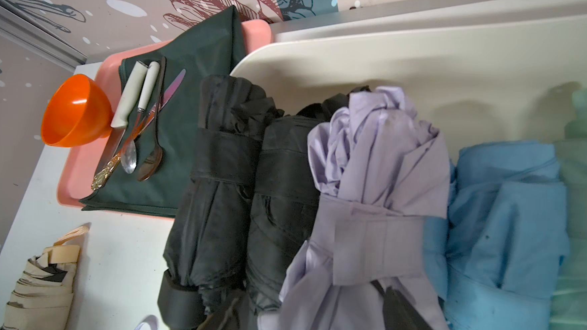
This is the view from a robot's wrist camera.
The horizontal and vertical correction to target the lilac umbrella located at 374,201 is 31 millimeters to the right and 24 millimeters up.
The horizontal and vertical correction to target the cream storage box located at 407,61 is 77 millimeters to the right and 82 millimeters up.
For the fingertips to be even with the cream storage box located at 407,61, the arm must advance 146 millimeters.
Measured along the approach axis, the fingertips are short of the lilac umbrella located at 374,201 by 36 millimeters.
